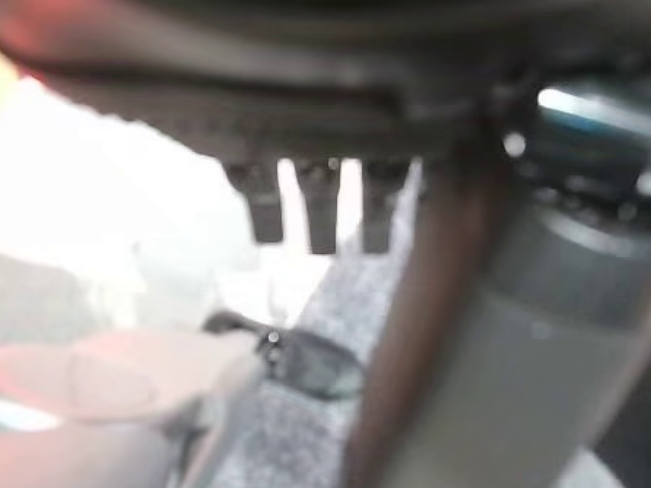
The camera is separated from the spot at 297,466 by 0.472 metres.
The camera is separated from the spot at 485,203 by 0.054 metres.
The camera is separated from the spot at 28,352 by 0.152 metres.
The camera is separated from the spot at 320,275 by 0.516 metres.
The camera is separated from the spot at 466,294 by 0.055 metres.
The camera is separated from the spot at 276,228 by 0.155 metres.
